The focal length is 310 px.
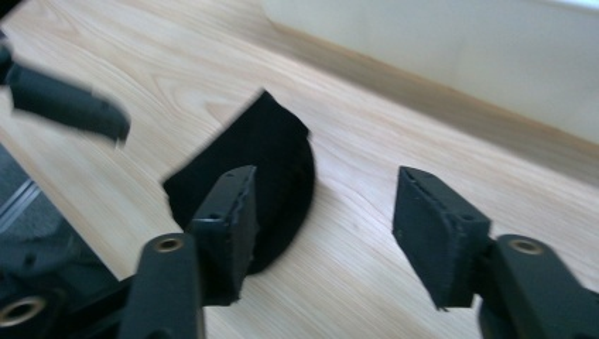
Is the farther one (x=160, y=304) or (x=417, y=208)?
(x=417, y=208)

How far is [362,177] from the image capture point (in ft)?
0.594

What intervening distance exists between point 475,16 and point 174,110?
207 mm

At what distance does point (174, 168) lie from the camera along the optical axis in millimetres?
217

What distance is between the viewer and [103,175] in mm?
231

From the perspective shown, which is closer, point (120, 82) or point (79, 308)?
point (79, 308)

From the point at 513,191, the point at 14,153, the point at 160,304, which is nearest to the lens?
the point at 160,304

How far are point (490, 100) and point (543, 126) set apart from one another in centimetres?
3.0

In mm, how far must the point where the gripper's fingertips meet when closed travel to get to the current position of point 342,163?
78

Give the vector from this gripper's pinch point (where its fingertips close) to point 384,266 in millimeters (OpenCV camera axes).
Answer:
(36, 44, 46)

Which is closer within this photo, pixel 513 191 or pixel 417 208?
pixel 417 208

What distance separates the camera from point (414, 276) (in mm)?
152

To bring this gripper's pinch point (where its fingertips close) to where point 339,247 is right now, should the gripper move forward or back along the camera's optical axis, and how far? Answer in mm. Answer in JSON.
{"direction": "forward", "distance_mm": 55}

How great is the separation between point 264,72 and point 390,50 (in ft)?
0.309

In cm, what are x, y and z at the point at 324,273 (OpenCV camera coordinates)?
(1.3, 5.6, 16.4)

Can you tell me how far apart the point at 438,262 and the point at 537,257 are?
20 millimetres

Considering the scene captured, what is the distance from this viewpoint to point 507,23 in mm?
127

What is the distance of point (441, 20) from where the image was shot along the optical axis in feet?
0.479

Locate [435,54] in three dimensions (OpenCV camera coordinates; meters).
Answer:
(0.075, -0.063, 0.167)

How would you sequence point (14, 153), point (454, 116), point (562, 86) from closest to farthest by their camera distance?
1. point (562, 86)
2. point (454, 116)
3. point (14, 153)

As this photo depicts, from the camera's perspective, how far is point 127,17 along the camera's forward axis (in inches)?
12.44

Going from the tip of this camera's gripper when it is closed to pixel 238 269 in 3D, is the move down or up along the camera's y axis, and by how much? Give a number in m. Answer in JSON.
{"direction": "down", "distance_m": 0.018}

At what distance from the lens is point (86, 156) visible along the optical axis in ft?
0.801

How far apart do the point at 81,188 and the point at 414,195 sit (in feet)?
0.802

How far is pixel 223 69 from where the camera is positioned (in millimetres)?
247

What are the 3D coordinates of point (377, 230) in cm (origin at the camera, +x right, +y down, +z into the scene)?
(4.3, 3.3, 16.6)

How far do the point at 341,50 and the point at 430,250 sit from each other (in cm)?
17.8
